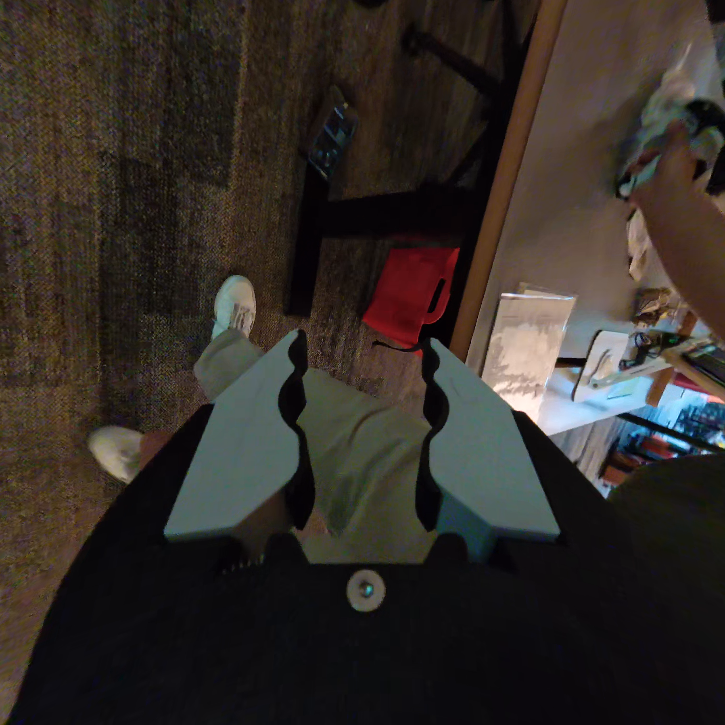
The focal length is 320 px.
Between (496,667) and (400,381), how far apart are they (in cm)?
139.3

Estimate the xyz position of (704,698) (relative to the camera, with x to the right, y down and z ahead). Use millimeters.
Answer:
(160, 157, 143)

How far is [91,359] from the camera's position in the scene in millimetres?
775

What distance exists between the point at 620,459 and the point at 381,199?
5194mm

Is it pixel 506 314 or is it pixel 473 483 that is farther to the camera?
pixel 506 314

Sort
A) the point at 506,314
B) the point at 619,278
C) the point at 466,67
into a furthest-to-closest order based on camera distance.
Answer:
1. the point at 466,67
2. the point at 619,278
3. the point at 506,314

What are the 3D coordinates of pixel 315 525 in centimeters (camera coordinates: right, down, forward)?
(-4.7, 16.9, 33.4)

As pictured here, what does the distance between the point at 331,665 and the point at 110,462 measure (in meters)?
0.986

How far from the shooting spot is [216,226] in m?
0.842

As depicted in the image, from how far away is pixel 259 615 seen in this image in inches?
1.85

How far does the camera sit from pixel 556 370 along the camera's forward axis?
0.614 meters

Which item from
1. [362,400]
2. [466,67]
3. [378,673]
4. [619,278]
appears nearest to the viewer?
[378,673]

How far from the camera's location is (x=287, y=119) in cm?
86.1

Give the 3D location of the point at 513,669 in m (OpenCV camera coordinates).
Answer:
(0.020, 0.040, 0.041)

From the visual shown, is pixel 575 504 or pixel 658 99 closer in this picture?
pixel 575 504

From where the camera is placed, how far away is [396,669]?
41mm

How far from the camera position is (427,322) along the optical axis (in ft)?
3.274

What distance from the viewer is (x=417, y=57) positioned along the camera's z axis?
1013 mm

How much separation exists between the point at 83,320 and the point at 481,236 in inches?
33.12

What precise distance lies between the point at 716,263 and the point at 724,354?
34.5 cm

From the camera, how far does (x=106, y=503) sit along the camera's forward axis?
88.2cm

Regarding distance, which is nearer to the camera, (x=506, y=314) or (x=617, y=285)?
(x=506, y=314)

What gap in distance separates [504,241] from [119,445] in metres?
0.932
